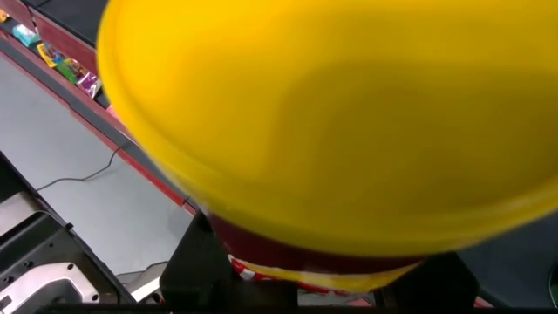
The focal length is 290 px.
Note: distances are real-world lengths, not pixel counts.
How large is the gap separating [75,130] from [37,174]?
0.896 feet

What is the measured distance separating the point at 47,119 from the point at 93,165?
417 mm

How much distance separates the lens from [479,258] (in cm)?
24.6

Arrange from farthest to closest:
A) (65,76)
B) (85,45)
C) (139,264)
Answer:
(139,264), (65,76), (85,45)

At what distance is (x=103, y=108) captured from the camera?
91.7cm

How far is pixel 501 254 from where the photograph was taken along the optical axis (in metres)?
0.247

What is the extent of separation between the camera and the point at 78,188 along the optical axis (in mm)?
1368

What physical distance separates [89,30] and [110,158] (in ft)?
3.656

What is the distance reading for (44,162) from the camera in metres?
1.418

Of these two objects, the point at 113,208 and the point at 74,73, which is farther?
the point at 113,208

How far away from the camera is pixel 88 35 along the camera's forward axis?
426mm

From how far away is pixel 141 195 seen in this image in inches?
51.94

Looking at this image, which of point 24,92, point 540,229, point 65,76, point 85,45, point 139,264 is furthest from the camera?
point 24,92

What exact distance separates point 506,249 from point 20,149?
194.0cm

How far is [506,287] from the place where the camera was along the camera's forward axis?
0.234m

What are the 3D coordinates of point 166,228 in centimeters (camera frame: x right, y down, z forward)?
(-48.8, 30.4, 124.8)

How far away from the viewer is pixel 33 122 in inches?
59.28

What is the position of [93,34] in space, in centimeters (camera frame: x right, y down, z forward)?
(-27.7, -18.9, 42.6)

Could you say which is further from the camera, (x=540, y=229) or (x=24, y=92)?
(x=24, y=92)

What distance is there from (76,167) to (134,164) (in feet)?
1.115

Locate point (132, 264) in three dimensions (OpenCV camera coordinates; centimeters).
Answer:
(-61.9, 44.7, 121.1)

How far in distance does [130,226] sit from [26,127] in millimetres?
843
